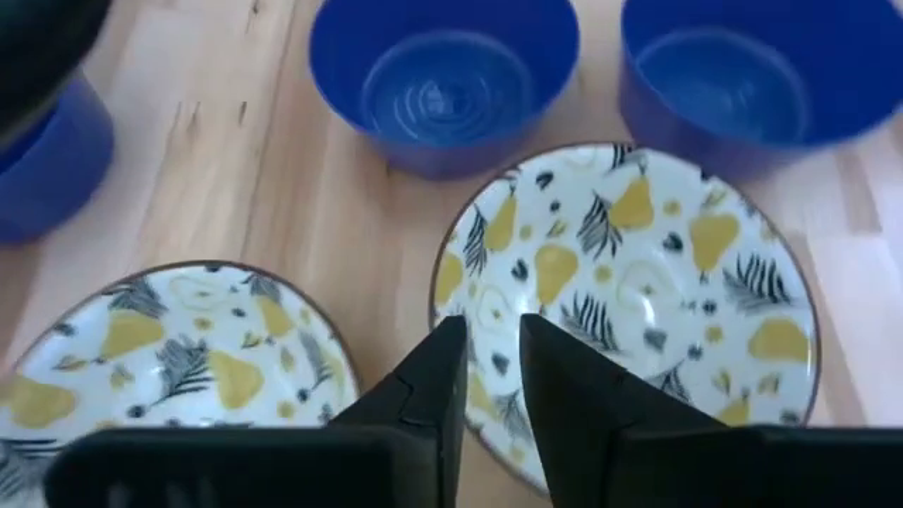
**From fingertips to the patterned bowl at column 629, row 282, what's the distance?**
About 4.1 in.

